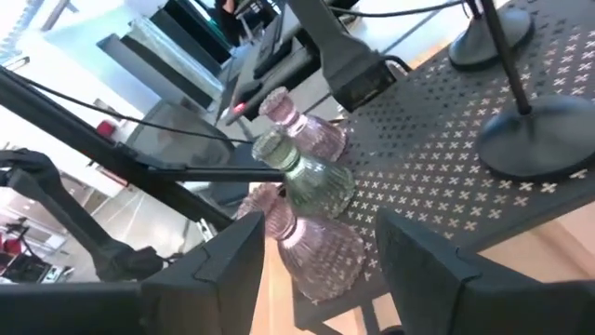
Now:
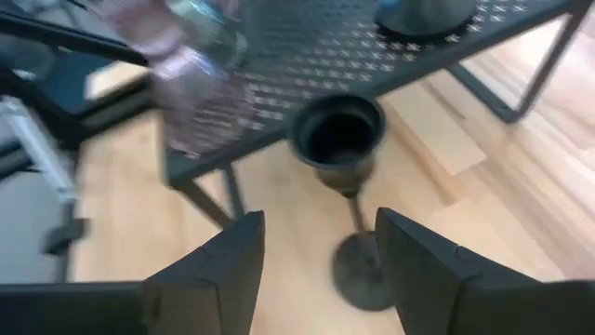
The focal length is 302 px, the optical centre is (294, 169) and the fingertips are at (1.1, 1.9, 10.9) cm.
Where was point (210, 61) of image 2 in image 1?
[317, 223]
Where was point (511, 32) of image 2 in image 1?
out of view
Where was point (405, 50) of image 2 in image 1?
[516, 189]
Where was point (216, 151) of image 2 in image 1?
[336, 298]
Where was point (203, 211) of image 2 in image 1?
out of view
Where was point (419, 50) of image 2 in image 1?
[531, 189]
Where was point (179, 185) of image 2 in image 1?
[310, 328]
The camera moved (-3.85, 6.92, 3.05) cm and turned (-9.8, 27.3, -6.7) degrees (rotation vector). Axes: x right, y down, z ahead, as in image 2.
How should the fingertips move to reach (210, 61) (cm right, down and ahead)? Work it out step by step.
Same point in image 1: (317, 223)
Lens distortion: small
Without the rotation = (317, 223) rotated by (9.8, -27.3, 6.7) degrees = (163, 166)
Disparity in y = 166 - 61 = 105 px
Pixels from centre = 166 - 169 = -3 px
Depth = (focal length × move down - pixels from centre × move ahead) / disparity = (302 × 6.92 - (-3) × 3.05) / 105 = (2089.84 - (-9.15)) / 105 = 2098.99 / 105 = 20.0 cm
Right of the camera = (x - centre x) × depth / focal length = (210 - 294) × 20.0 / 302 = -5.6 cm
Down from the camera = (y - centre y) × depth / focal length = (61 - 169) × 20.0 / 302 = -7.2 cm
From the fingertips = (right, down, depth) - fingertips = (-5.6, -7.2, 20.0) - (1.1, 1.9, 10.9) = (-6.7, -9.1, 9.1) cm
Would closing now pinch that exact spot? no
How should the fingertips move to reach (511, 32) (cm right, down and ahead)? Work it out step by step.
Same point in image 1: out of view, so can't triangulate
Estimated depth ≈ 19.5 cm
Right of the camera ≈ 14.3 cm
Down from the camera ≈ -9.0 cm
From the fingertips = (right, down, depth) - fingertips = (14.3, -9.0, 19.5) - (1.1, 1.9, 10.9) = (13.2, -10.9, 8.6) cm
Would closing now pinch that exact spot? no
